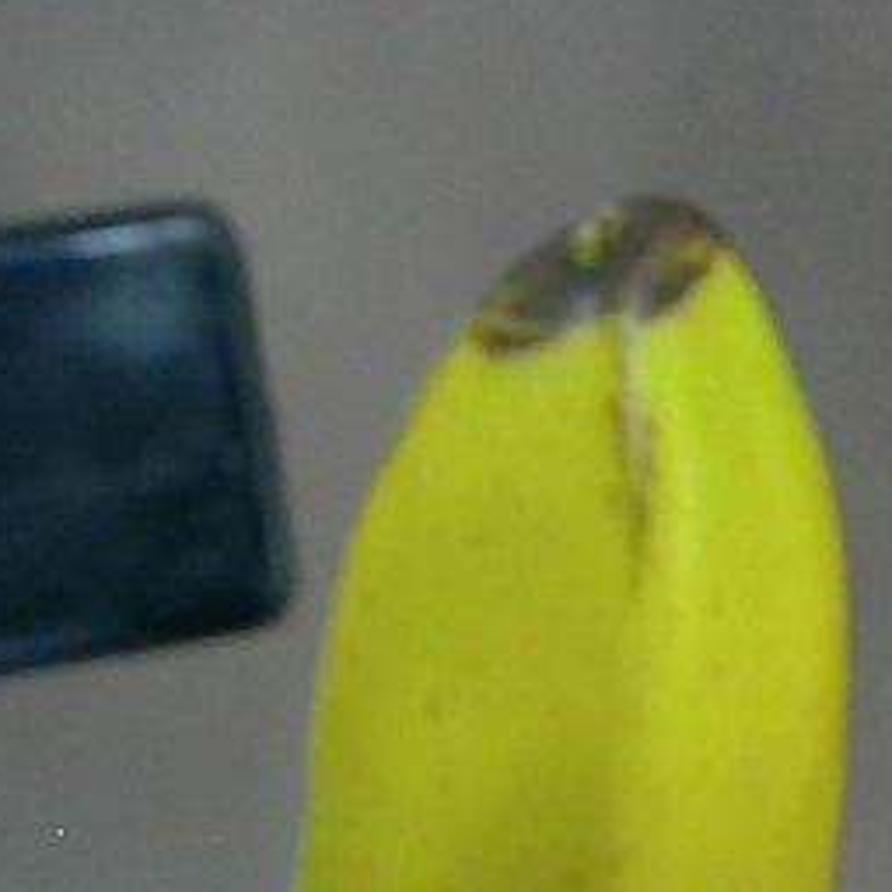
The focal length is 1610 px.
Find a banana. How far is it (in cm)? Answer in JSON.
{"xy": [578, 729], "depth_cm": 10.7}
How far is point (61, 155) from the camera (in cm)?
41.7
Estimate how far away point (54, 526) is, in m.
0.075
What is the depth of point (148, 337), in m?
0.077
